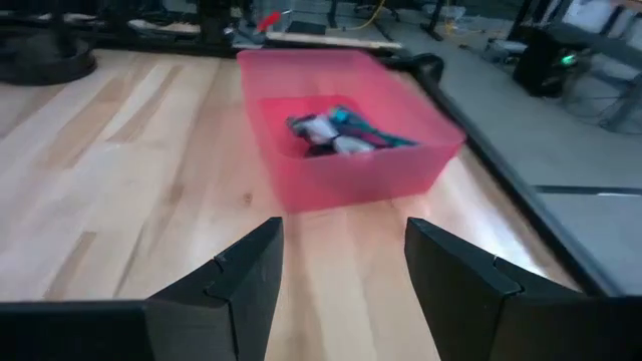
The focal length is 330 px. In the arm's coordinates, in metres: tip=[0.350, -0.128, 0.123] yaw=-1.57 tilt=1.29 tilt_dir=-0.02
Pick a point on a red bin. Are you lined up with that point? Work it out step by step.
Red bin: at (345, 171)
Spot straight below the gripper: below the image
Gap right in the image ≈ 0.019 m
Gap up in the image ≈ 0.154 m
Image right, in the arm's axes = (cos(yaw), sin(yaw)) = (cos(-1.57), sin(-1.57)) = (0.001, -1.000)
Image up, in the arm's axes = (-sin(yaw), cos(yaw)) = (1.000, 0.001)
Move = gap right × image right + gap up × image up = 0.019 × (0.001, -1.000) + 0.154 × (1.000, 0.001) = (0.154, -0.019) m
Target = tip + move = (0.350, -0.128) + (0.154, -0.019) = (0.504, -0.147) m
Length of the move = √(0.154² + (-0.019)²) = 0.155 m
Lined up (within 0.02 m)? 0.155 ≥ 0.02, so no
